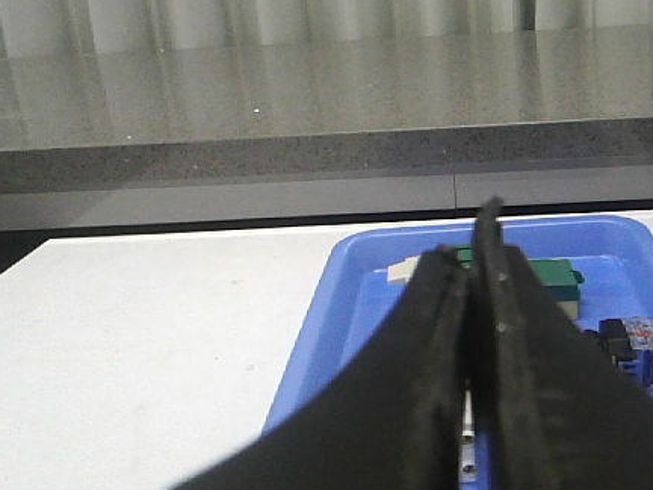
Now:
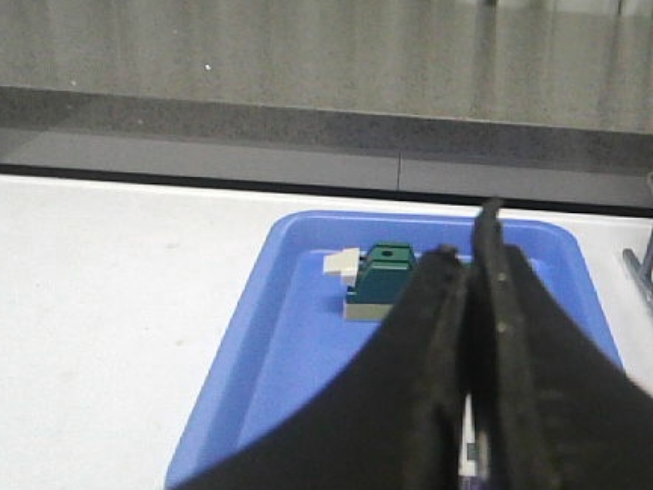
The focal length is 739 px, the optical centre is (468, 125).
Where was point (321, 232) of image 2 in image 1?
[383, 252]
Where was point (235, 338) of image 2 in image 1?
[305, 351]
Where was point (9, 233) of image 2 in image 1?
[78, 287]
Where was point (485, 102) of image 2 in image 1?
[534, 107]
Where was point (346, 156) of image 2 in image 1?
[401, 177]
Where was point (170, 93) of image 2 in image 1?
[221, 135]
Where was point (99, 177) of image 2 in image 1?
[161, 229]
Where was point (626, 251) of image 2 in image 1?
out of view
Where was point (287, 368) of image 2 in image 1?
hidden
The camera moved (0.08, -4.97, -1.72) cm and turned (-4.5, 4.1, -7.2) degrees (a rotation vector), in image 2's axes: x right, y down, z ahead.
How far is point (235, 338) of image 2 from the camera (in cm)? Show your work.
In image 1: (305, 351)
Lens distortion: small
With the camera's turn undone = (305, 351) rotated by (4.5, -4.1, 7.2) degrees = (229, 267)
Shift in y = 267 - 338 = -71 px
Pixels from centre = 267 - 125 = 142 px
Depth = (focal length * move down - pixels from centre * move ahead) / shift = (739 * (-4.97) - 142 * (-1.72)) / (-71) = (-3672.83 - (-244.24)) / (-71) = -3428.59 / (-71) = 48.3 cm
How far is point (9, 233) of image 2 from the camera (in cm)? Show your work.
In image 1: (78, 287)
Lens distortion: small
With the camera's turn undone = (78, 287) rotated by (4.5, -4.1, 7.2) degrees = (-2, 178)
Shift in y = 178 - 233 = -55 px
Pixels from centre = 178 - 125 = 53 px
Depth = (focal length * move down - pixels from centre * move ahead) / shift = (739 * (-4.97) - 53 * (-1.72)) / (-55) = (-3672.83 - (-91.16)) / (-55) = -3581.67 / (-55) = 65.1 cm
